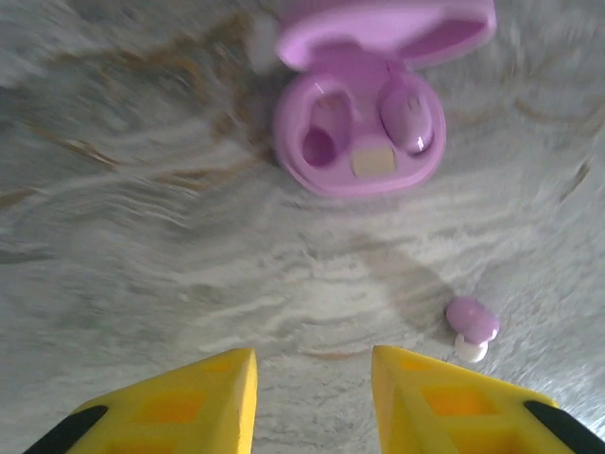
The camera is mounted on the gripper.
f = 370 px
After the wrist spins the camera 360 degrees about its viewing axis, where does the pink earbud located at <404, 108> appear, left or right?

Right

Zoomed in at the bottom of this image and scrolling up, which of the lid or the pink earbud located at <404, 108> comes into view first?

The pink earbud

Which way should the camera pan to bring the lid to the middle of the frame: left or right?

Right

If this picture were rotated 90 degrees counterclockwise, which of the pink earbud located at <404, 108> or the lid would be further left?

The lid

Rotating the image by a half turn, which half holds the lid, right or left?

Left

